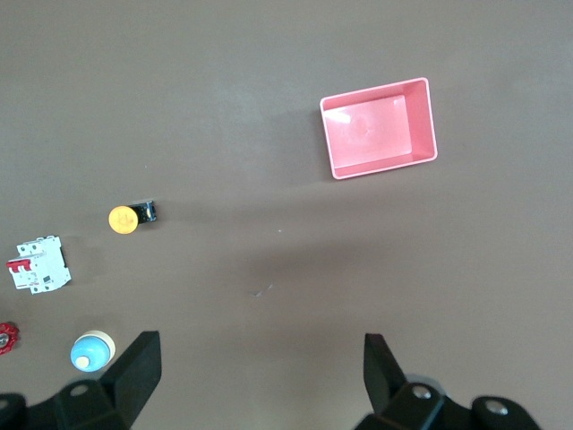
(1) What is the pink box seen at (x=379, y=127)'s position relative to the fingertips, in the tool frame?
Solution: right 152 millimeters / up 152 millimeters / forward 382 millimeters
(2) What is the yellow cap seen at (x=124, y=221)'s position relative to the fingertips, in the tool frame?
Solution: left 210 millimeters / up 17 millimeters / forward 310 millimeters
